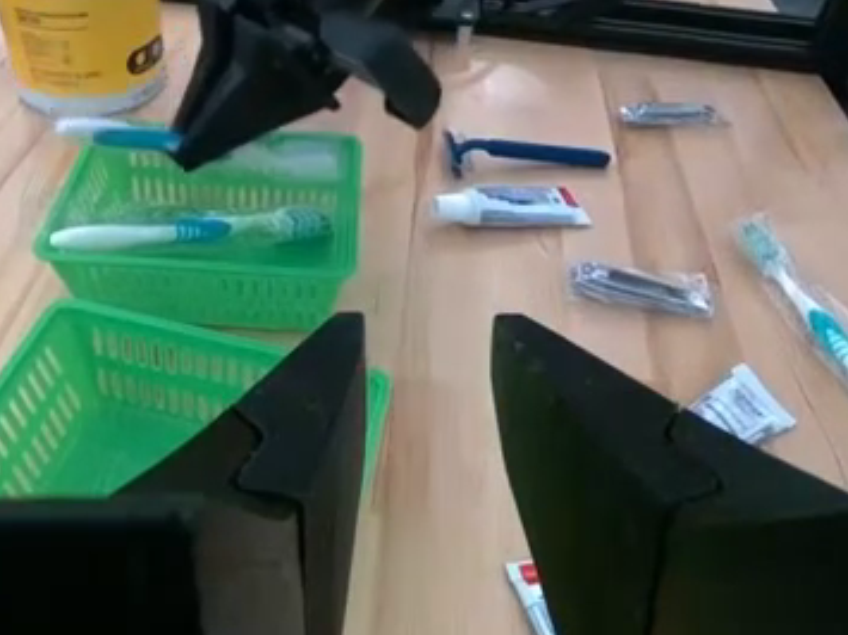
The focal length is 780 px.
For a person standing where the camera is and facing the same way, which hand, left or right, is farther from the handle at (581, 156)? left
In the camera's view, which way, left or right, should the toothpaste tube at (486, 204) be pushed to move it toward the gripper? left
